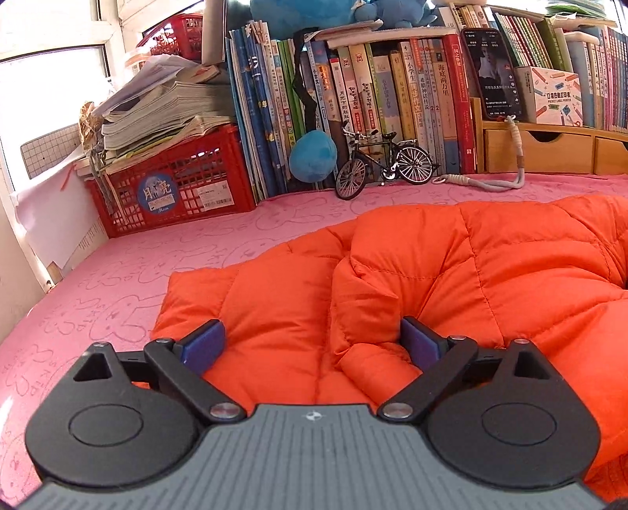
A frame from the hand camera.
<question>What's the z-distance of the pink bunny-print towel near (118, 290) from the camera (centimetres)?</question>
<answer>30.9 centimetres</answer>
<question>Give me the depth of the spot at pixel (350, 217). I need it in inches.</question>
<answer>14.1 inches</answer>
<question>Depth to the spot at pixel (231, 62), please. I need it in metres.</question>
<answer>0.358 metres</answer>
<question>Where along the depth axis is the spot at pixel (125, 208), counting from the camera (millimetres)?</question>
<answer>496 millimetres</answer>
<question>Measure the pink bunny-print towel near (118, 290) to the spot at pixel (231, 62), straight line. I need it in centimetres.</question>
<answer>35.8 centimetres</answer>
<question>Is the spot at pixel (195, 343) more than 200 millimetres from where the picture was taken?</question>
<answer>no</answer>
